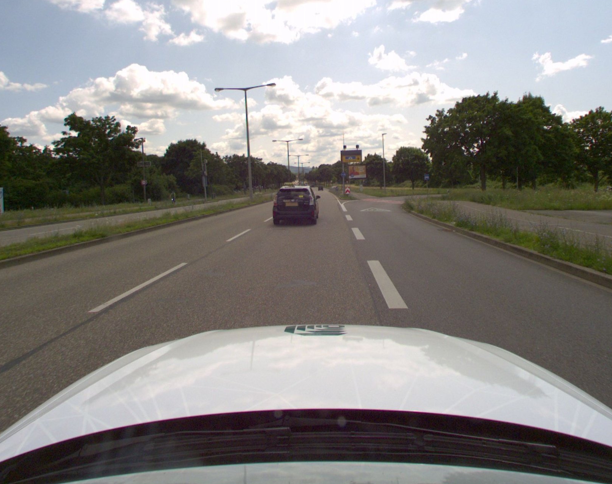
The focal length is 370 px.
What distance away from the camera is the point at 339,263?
7.21m

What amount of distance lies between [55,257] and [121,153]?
4269 cm

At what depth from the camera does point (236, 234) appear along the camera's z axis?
1187 centimetres

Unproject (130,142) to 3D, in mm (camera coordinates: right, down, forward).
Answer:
(-22703, -12669, 46447)

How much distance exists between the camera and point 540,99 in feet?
156

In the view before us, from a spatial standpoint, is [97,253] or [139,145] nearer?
[97,253]

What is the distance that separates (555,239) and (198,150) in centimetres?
7398

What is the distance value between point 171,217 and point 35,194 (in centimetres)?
3830

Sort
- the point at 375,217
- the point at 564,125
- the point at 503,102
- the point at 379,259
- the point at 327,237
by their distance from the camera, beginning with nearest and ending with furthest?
the point at 379,259 < the point at 327,237 < the point at 375,217 < the point at 503,102 < the point at 564,125

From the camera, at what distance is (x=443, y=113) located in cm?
4471

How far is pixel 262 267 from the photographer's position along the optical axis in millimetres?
7021

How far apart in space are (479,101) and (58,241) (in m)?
46.3

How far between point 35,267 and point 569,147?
5468cm

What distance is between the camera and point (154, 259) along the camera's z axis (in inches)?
307

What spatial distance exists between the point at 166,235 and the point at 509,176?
246 ft

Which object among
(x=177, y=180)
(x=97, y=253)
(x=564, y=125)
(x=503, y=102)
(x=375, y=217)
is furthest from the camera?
(x=177, y=180)

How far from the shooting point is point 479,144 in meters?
47.2

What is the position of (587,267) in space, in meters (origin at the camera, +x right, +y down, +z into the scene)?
(4.62, 0.39, 6.15)

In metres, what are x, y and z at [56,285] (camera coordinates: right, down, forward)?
(-3.89, 0.64, 5.95)

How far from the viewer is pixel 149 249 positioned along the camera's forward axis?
9153 mm

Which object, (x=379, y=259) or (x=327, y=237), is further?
(x=327, y=237)

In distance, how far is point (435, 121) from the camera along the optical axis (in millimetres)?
44086
